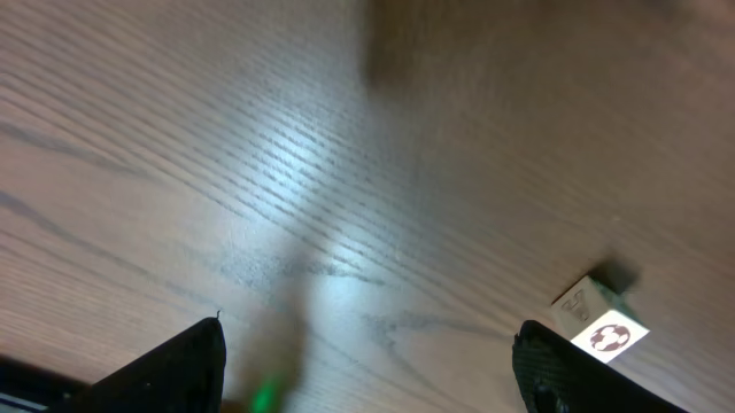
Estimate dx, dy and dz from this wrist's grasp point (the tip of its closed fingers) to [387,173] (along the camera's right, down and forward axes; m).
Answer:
(0.010, -0.051, 0.100)

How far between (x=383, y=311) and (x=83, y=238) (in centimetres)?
18.8

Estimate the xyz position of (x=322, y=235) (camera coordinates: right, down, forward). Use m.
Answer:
(-0.028, 0.016, 0.214)

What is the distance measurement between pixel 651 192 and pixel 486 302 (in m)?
0.108

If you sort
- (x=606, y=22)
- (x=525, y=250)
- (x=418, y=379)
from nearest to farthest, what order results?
(x=606, y=22) < (x=525, y=250) < (x=418, y=379)

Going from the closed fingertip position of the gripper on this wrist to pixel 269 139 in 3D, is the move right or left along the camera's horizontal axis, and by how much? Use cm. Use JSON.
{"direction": "left", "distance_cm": 5.0}

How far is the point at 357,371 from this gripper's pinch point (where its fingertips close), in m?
0.191

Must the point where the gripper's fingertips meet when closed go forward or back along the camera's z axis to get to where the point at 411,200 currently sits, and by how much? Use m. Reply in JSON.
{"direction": "forward", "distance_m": 0.106}

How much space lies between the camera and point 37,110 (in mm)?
186

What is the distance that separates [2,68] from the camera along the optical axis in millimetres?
177

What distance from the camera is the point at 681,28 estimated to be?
0.159 meters

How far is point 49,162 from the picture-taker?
0.199 meters

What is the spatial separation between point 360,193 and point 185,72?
103mm

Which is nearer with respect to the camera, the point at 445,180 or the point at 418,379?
the point at 445,180

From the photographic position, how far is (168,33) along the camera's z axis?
0.550ft

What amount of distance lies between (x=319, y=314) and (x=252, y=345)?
0.193 ft

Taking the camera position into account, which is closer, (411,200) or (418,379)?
(411,200)

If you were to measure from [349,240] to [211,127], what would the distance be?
94 millimetres

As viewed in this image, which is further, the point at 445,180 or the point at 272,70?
the point at 445,180

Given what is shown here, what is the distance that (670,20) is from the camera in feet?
0.518

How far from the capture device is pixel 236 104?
0.181 metres

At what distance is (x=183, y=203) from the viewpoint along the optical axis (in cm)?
20.8

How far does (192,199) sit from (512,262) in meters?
0.186

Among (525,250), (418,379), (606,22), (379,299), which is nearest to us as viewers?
(606,22)

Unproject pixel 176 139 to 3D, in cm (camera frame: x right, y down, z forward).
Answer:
(-10.0, -3.5, 19.1)

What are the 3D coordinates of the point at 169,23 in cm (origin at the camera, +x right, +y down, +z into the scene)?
(-9.0, -8.3, 16.6)

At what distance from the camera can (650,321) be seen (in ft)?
0.770
